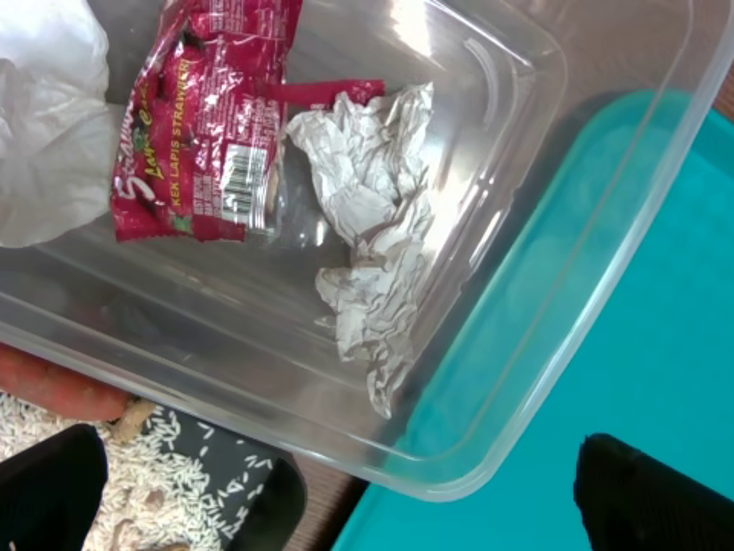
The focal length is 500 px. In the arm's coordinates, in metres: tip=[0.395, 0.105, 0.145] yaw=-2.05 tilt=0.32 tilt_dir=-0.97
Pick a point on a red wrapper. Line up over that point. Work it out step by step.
Red wrapper: at (205, 123)
Spot straight below the gripper: (293, 295)
Offset right in the picture ~ -0.036 m
Offset up in the picture ~ 0.075 m
Picture right, in the arm's axes = (cos(yaw), sin(yaw)) = (cos(-2.05), sin(-2.05)) = (-0.461, -0.887)
Picture up, in the arm's axes = (-sin(yaw), cos(yaw)) = (0.887, -0.461)
Move = offset right * picture right + offset up * picture up = -0.036 * (-0.461, -0.887) + 0.075 * (0.887, -0.461) = (0.083, -0.003) m
Goal = tip + move = (0.395, 0.105) + (0.083, -0.003) = (0.478, 0.102) m
Distance to move = sqrt(0.083**2 + (-0.003)**2) = 0.083 m
Lined up to begin with (within 0.02 m)? 0.083 >= 0.02, so no
